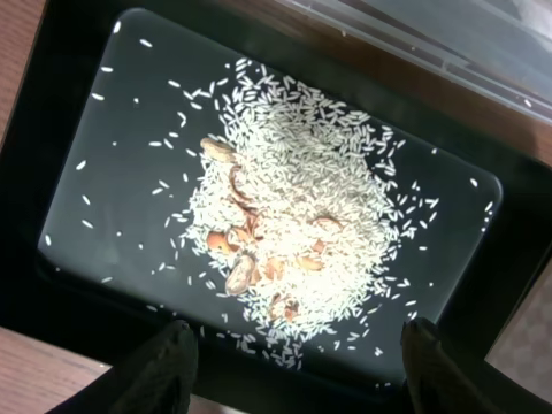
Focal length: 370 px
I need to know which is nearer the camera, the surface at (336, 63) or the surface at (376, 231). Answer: the surface at (336, 63)
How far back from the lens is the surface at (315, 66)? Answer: 19.7 centimeters
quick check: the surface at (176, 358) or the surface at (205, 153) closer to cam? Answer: the surface at (176, 358)
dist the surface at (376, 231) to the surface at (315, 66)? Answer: 10.1 centimeters
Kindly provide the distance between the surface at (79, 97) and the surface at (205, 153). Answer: 7.3 centimeters
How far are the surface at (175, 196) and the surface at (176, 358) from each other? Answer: 14.3 centimeters
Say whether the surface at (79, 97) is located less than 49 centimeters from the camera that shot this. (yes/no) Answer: yes
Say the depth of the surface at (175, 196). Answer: 22.0 centimeters
